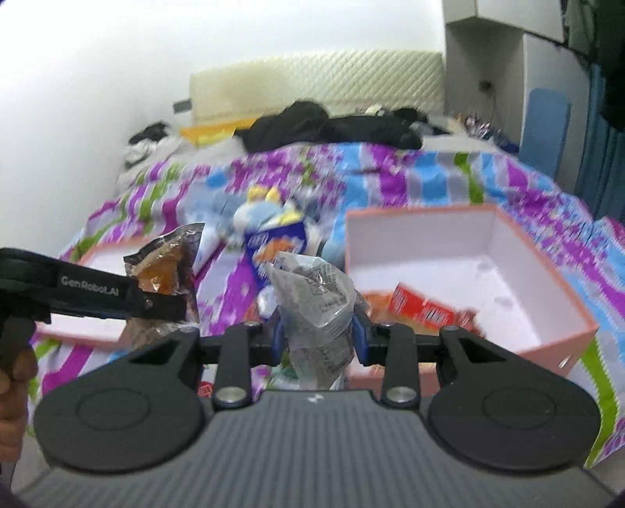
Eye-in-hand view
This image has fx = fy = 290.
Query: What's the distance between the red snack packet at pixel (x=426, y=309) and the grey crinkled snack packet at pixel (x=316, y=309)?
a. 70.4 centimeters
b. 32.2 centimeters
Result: b
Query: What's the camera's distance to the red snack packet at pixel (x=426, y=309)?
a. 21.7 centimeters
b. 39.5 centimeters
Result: b
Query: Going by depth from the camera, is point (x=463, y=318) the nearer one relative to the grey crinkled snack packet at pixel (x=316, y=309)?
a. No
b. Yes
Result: a
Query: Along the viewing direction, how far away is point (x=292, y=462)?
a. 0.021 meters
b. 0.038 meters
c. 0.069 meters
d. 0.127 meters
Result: b
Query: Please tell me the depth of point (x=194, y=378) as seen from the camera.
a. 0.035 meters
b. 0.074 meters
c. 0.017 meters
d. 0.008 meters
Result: b
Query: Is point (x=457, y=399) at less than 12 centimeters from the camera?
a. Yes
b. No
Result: a
